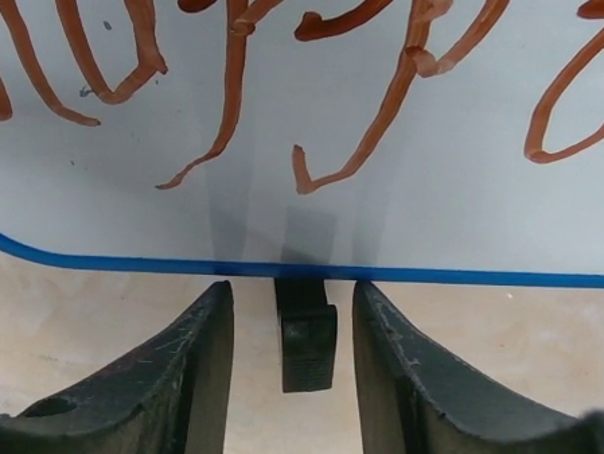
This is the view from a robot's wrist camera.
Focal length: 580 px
1. I'd like to know which is nearer the camera: point (334, 400) or the whiteboard located at (493, 210).
The whiteboard located at (493, 210) is nearer the lens.
2. i need the depth for point (568, 84)
Round it.
9 centimeters or so.
3. What's the distance from my viewpoint to point (67, 90)? Round it.
It's 9 centimeters away.
4. depth of point (14, 14)
Round it.
About 8 centimeters.
5. Of the two, point (324, 131) and point (312, 18), which one is farther back?
Farther: point (324, 131)
6. In this image, is point (106, 385) over 20 centimeters away from the camera? Answer yes or no.
No.
